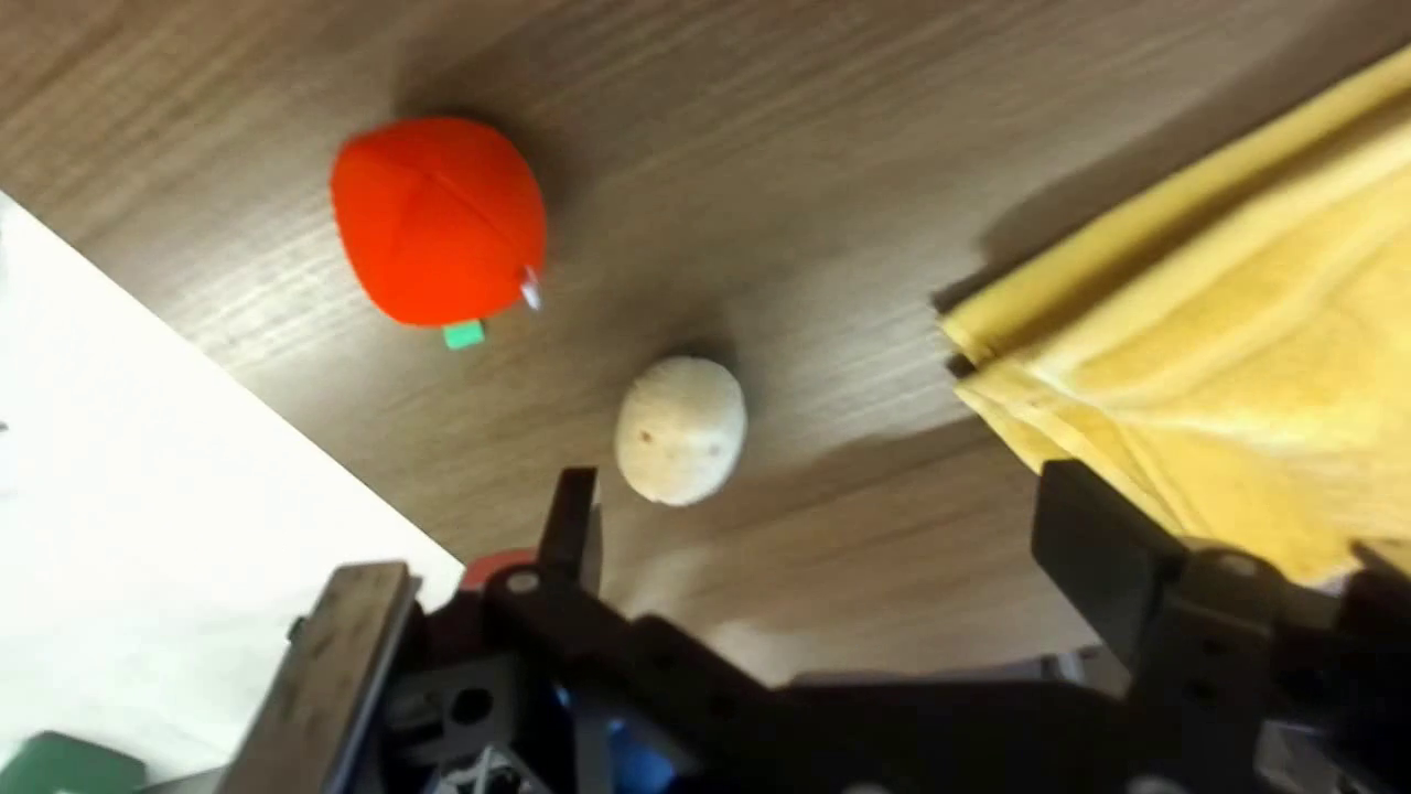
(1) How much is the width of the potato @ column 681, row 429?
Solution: Approx. 4.2 cm
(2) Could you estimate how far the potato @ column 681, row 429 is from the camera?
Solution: Approx. 25.1 cm
